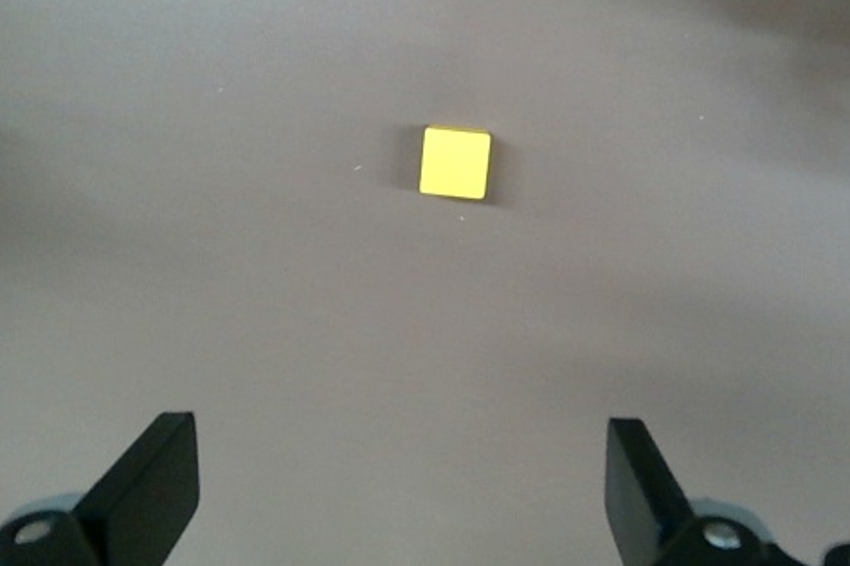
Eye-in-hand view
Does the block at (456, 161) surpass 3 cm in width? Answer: yes
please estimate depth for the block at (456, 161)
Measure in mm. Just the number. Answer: 533
